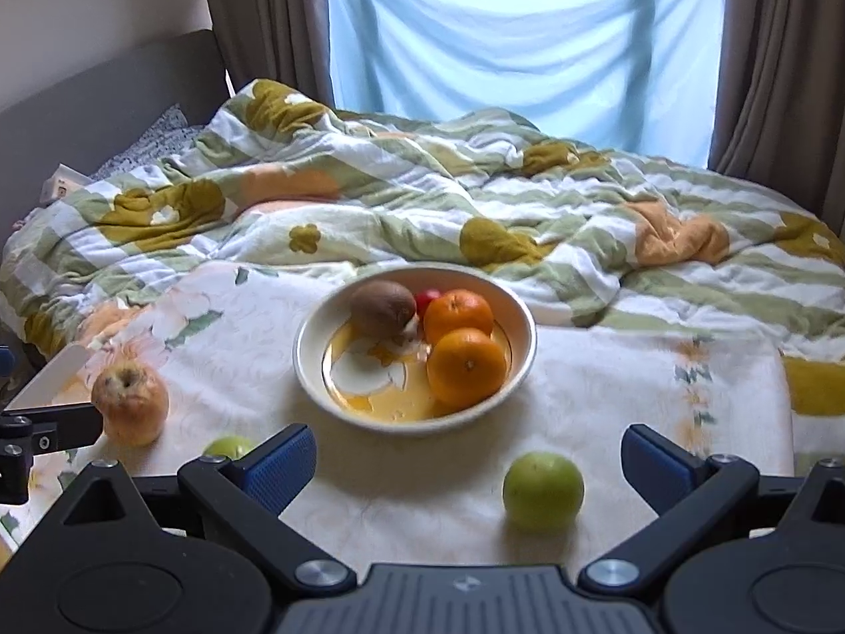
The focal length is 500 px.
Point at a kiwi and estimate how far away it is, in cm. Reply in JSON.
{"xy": [382, 306], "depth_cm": 41.6}
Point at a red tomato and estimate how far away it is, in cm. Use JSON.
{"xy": [426, 297], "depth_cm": 44.4}
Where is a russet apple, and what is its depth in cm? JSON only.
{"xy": [130, 396], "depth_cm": 31.9}
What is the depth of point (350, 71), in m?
1.60
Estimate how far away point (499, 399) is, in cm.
34.5
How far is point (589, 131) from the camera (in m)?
1.48
